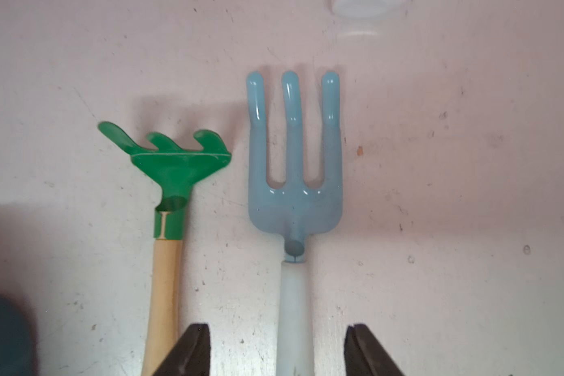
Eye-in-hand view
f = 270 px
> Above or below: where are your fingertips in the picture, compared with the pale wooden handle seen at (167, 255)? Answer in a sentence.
The fingertips appear below the pale wooden handle seen at (167, 255) in the picture.
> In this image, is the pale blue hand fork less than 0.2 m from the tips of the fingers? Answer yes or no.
yes
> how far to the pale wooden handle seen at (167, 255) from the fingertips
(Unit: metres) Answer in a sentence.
The pale wooden handle seen at (167, 255) is located 0.106 m from the end effector's fingertips.
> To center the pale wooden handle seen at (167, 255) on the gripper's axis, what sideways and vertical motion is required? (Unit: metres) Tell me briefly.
Go 0.075 m left and 0.025 m down.
